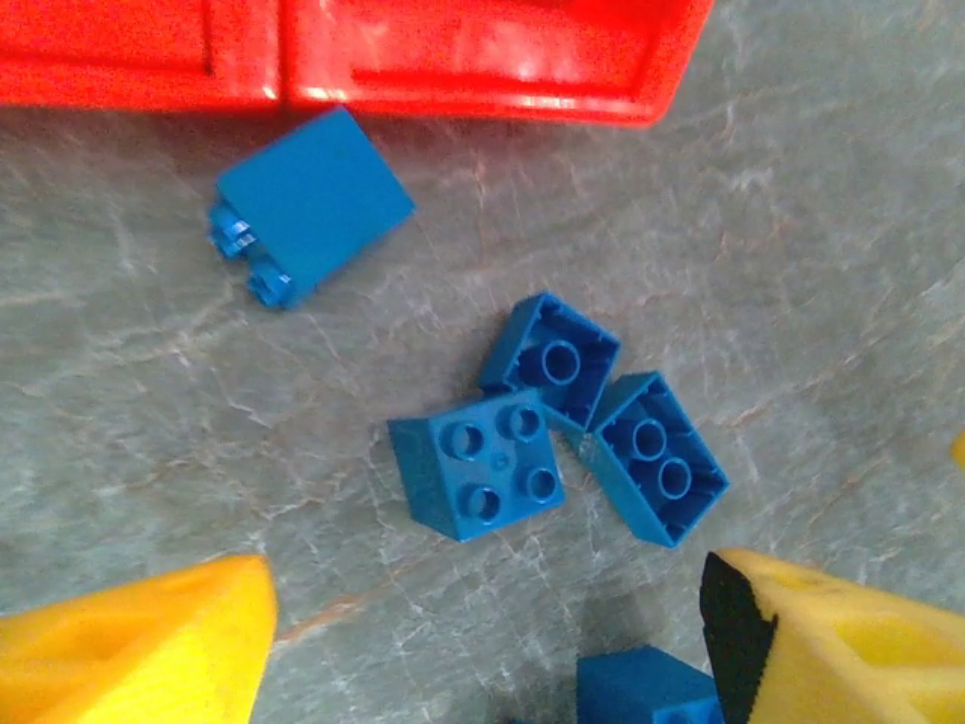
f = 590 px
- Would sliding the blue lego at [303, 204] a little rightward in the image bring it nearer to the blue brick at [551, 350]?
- yes
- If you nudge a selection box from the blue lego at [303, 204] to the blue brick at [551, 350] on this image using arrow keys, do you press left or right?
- right
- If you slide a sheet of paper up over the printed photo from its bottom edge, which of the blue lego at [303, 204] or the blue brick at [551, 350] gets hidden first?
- the blue brick
